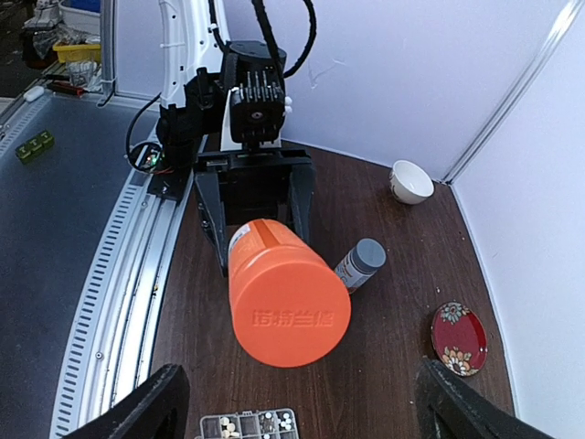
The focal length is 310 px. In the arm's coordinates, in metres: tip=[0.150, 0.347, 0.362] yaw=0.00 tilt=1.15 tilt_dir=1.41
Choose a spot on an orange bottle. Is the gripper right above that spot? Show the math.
Orange bottle: at (289, 301)
Spot straight below the gripper: (216, 420)
Gap right in the image ≈ -0.001 m
Gap up in the image ≈ 0.035 m
Image right, in the arm's axes = (cos(yaw), sin(yaw)) = (cos(0.00), sin(0.00)) = (1.000, 0.000)
Image up, in the arm's axes = (-sin(yaw), cos(yaw)) = (0.000, 1.000)
Move = gap right * image right + gap up * image up = -0.001 * (1.000, 0.000) + 0.035 * (0.000, 1.000) = (-0.001, 0.035) m
Goal = tip + move = (0.150, 0.347) + (-0.001, 0.035) = (0.149, 0.382) m
Distance to move = sqrt((-0.001)^2 + 0.035^2) = 0.035 m
Lined up (within 0.02 m)? 0.035 >= 0.02, so no
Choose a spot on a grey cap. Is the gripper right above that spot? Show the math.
Grey cap: at (368, 255)
Spot straight below the gripper: (216, 420)
Gap right in the image ≈ 0.190 m
Gap up in the image ≈ 0.234 m
Image right, in the arm's axes = (cos(yaw), sin(yaw)) = (cos(0.00), sin(0.00)) = (1.000, 0.000)
Image up, in the arm's axes = (-sin(yaw), cos(yaw)) = (0.000, 1.000)
Move = gap right * image right + gap up * image up = 0.190 * (1.000, 0.000) + 0.234 * (0.000, 1.000) = (0.190, 0.234) m
Goal = tip + move = (0.150, 0.347) + (0.190, 0.234) = (0.340, 0.581) m
Distance to move = sqrt(0.190^2 + 0.234^2) = 0.301 m
Lined up (within 0.02 m)? 0.301 >= 0.02, so no
